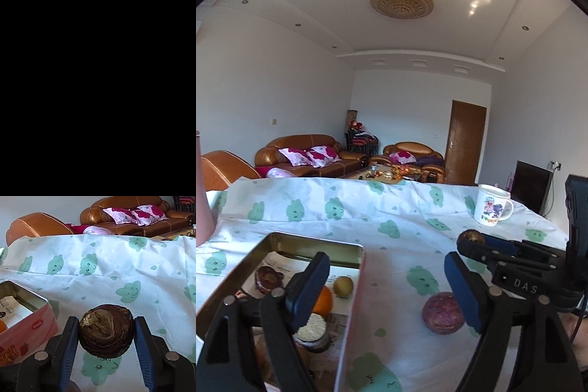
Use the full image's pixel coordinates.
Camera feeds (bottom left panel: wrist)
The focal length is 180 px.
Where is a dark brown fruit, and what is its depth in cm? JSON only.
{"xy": [106, 330], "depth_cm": 10.5}
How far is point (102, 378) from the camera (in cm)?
16.9
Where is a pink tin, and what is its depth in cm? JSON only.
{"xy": [9, 349], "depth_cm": 18.0}
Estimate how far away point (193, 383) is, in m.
0.056
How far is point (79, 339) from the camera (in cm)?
11.2
